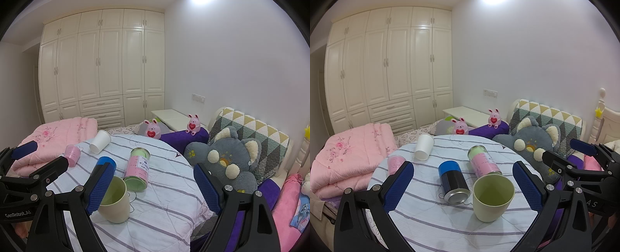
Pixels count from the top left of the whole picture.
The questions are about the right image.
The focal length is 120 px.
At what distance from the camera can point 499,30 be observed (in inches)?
40.23

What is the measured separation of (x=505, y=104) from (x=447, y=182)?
126.4cm

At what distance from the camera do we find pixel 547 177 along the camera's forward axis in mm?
566

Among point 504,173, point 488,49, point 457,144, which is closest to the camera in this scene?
point 504,173

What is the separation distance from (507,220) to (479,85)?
5.336ft

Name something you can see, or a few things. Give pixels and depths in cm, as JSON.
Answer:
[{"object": "striped table", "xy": [430, 219], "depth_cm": 20.6}, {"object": "green cup", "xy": [493, 197], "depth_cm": 23.2}]

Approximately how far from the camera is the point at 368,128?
104.1 centimetres

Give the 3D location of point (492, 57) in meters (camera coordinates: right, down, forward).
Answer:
(0.371, -0.865, 1.272)

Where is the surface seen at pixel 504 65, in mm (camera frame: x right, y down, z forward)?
(482, -710, 1171)

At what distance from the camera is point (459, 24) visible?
1.504 metres

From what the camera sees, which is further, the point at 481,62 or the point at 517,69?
the point at 481,62

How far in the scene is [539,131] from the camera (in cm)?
73.1

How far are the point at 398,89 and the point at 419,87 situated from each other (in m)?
0.355

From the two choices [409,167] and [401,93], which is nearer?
[409,167]

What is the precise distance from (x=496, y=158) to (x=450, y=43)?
2.207 metres

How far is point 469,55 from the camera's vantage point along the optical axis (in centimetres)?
157.9

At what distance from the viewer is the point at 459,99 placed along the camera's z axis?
2.106m

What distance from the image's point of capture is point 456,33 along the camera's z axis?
5.375 feet
